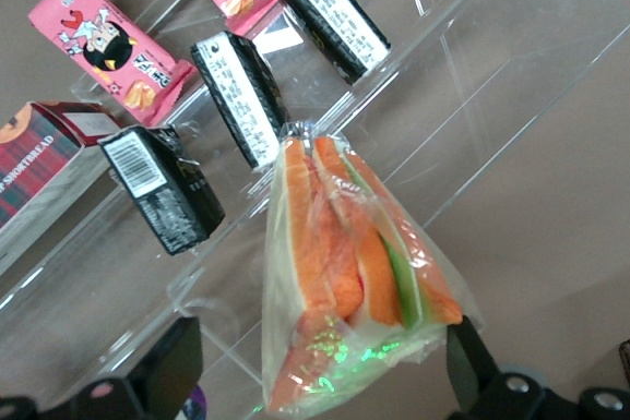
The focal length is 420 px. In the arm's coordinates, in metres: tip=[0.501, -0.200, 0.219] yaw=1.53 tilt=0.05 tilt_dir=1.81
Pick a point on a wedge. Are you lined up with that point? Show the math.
Wedge: pixel (349, 290)
Where the gripper would land: (327, 320)
Gap right in the image ≈ 0.007 m
Gap up in the image ≈ 0.019 m
Image right, in the arm's axes = (cos(yaw), sin(yaw)) = (cos(1.53), sin(1.53)) = (0.041, 0.999)
Image up, in the arm's axes = (-sin(yaw), cos(yaw)) = (-0.999, 0.041)
Move = gap right * image right + gap up * image up = 0.007 * (0.041, 0.999) + 0.019 * (-0.999, 0.041) = (-0.019, 0.008) m
Goal = tip + move = (0.501, -0.200) + (-0.019, 0.008) = (0.482, -0.192) m
Distance to move = sqrt((-0.019)^2 + 0.008^2) = 0.021 m
Lined up (within 0.02 m)? 0.021 >= 0.02, so no
